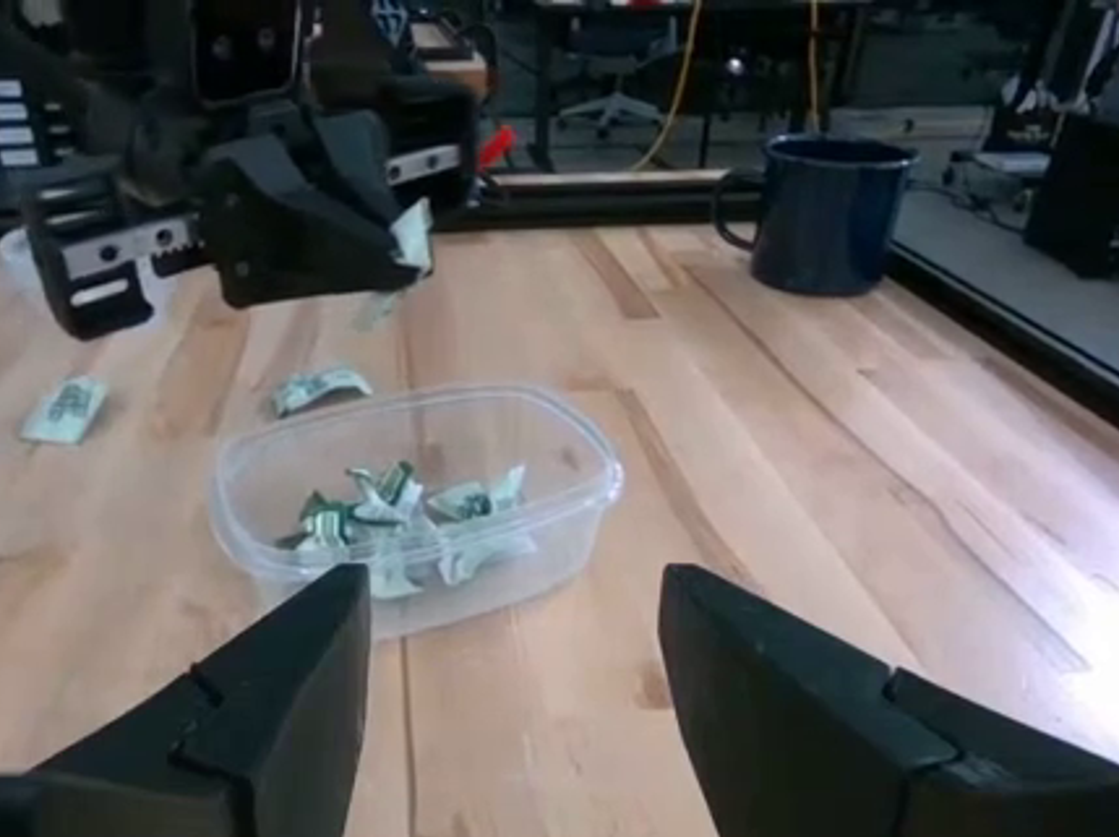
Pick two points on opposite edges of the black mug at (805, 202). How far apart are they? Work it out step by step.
Real size ≈ 11.0 cm
Edges: (782, 290), (824, 137)
Size in pixels = √((824 − 782)² + (290 − 137)²) = 159 px
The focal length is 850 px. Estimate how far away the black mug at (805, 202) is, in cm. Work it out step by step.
Depth = focal length × real size ÷ size in pixels = 850 × 11.0 ÷ 159 = 58.8 cm
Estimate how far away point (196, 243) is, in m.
0.278
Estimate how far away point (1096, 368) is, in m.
0.441
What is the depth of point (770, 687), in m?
0.078
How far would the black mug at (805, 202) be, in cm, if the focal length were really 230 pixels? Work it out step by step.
Depth = focal length × real size ÷ size in pixels = 230 × 11.0 ÷ 159 = 15.9 cm
